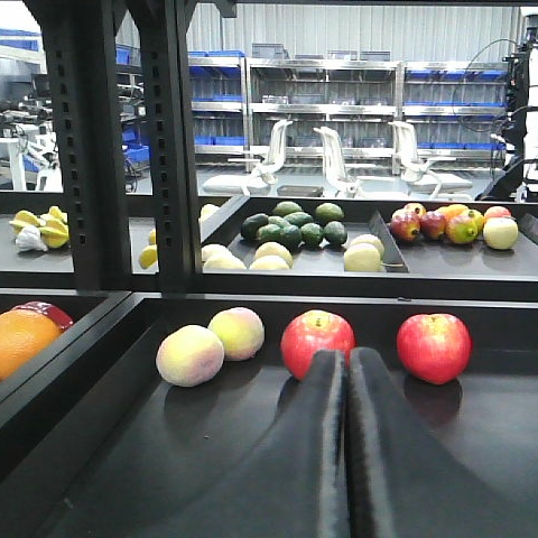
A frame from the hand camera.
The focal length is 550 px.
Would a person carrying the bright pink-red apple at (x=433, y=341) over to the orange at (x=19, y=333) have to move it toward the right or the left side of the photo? left
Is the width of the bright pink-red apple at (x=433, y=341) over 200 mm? No.
